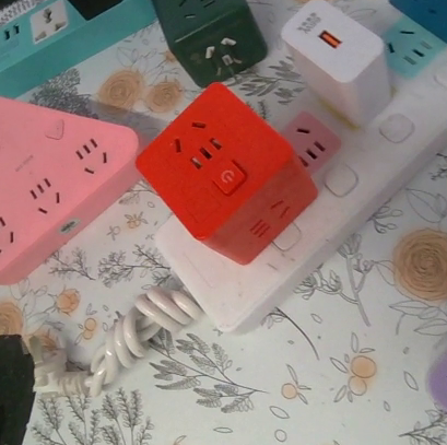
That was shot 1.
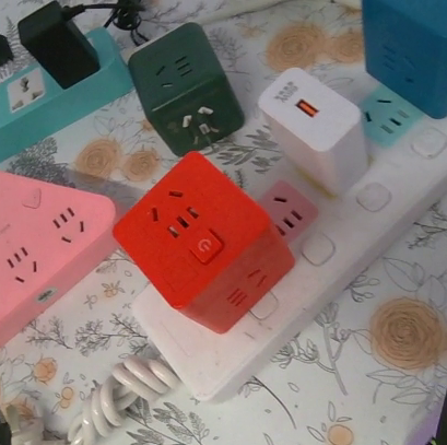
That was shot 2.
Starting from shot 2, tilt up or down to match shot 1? down
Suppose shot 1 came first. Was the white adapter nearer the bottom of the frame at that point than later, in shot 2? no
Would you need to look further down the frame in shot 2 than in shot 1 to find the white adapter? yes
